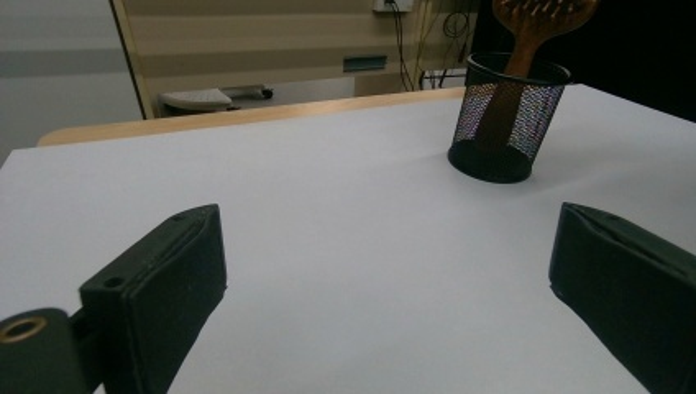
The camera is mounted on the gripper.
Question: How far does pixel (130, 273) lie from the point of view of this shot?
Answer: The depth is 6.1 centimetres.

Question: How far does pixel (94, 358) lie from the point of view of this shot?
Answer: The depth is 5.6 centimetres.

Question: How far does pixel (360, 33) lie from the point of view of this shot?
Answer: The depth is 147.4 centimetres.

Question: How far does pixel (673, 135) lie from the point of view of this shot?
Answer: The depth is 45.7 centimetres.

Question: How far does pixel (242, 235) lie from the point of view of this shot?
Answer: The depth is 24.9 centimetres.

